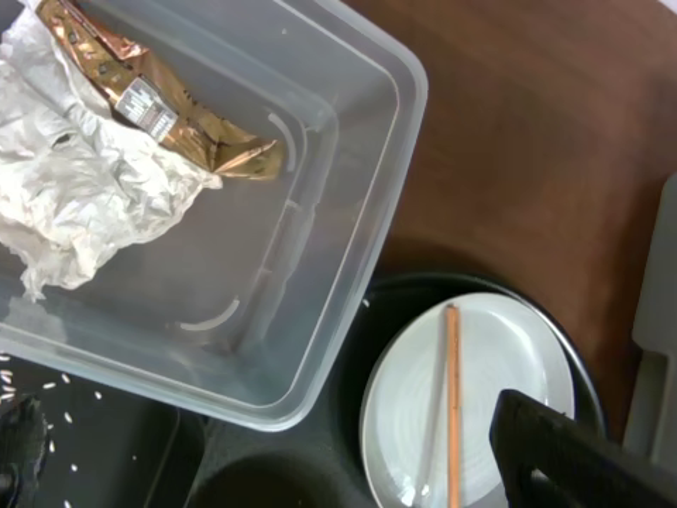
TCP line-up move for the white tissue (cm; count right and up as positive): [-10.5, 1.1]
fingertips to the gold-brown wrapper along approach axis (cm): 18.6
sideways and up-down gripper shift to the gold-brown wrapper (cm; positive means right and up): [-6.4, 3.6]
